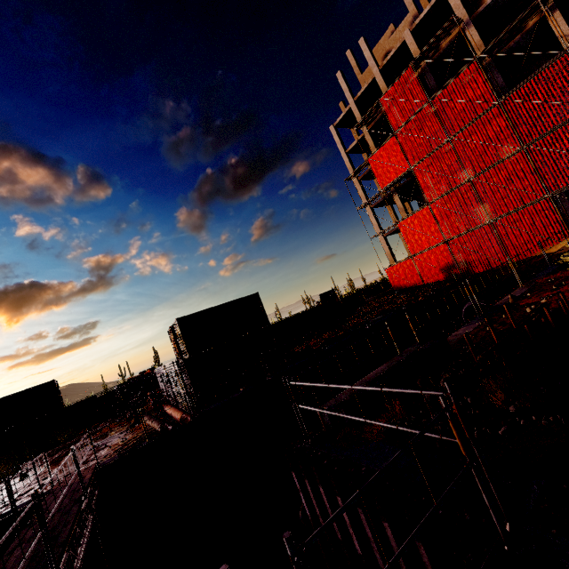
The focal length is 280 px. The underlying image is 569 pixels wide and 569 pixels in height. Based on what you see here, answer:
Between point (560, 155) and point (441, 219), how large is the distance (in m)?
9.99

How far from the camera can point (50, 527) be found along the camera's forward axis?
6859 millimetres

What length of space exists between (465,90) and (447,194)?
9.18 metres

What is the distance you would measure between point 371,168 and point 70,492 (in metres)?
34.4

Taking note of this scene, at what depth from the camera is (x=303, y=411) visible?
1501 centimetres

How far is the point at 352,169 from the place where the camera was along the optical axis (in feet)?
119

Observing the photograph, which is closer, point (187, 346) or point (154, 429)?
point (154, 429)

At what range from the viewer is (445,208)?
26.6m

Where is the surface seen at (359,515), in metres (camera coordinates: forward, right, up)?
(4.44, 1.17, -3.60)

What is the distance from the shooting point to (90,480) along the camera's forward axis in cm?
1049

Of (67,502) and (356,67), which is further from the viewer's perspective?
(356,67)

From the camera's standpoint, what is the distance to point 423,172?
2933 centimetres

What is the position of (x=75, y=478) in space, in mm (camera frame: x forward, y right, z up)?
(10422, -7670, -7116)

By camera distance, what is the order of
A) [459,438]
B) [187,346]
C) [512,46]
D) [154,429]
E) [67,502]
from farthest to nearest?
[512,46], [187,346], [154,429], [67,502], [459,438]

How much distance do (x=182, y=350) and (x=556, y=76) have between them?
31100 millimetres

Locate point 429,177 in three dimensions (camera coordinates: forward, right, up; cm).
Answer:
(2708, 1384, 1020)

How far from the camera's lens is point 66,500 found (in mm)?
8406

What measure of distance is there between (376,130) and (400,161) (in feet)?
26.5

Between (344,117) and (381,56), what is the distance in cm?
744

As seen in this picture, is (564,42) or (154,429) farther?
(564,42)

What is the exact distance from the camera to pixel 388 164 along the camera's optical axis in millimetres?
30188

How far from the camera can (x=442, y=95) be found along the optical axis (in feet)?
80.3

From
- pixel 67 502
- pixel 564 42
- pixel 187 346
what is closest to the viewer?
pixel 67 502
